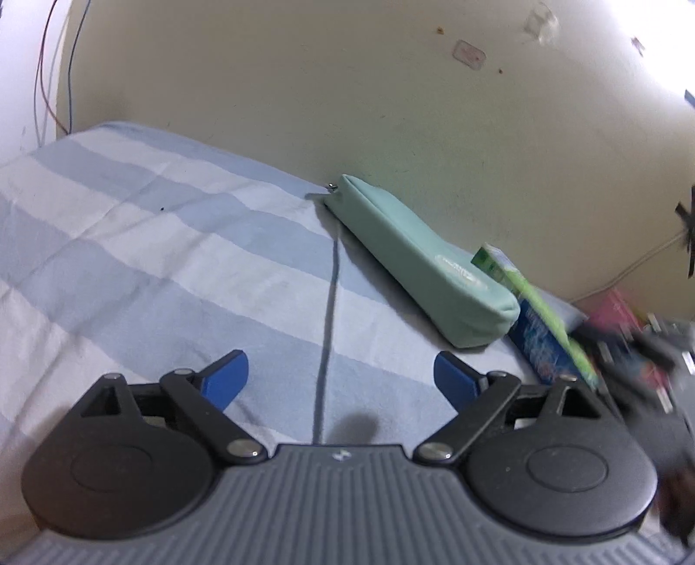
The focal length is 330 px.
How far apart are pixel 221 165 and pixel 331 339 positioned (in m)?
0.200

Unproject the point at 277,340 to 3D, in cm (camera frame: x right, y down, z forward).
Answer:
(-3.3, 2.8, 15.4)

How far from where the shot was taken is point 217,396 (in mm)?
97

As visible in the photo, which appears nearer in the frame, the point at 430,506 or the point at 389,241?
the point at 430,506

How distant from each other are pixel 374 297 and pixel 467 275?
0.228 feet

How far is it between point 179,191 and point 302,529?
0.232m

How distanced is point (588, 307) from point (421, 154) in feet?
1.160

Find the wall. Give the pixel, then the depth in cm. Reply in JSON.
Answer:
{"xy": [391, 87], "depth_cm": 26.2}

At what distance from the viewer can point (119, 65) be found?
234mm

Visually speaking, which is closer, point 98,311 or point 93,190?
point 98,311

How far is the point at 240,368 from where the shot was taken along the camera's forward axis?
118 mm

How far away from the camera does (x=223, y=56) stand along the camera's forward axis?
24.3 centimetres

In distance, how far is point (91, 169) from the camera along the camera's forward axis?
0.181m

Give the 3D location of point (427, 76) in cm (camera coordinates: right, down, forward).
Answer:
(7.8, -19.6, 25.0)

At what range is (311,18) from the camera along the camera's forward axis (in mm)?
221

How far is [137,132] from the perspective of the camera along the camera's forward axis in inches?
10.15

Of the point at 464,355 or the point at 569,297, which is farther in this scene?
the point at 569,297

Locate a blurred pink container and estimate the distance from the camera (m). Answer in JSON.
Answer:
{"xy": [616, 308], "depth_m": 0.315}

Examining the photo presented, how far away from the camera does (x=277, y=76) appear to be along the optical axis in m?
0.259
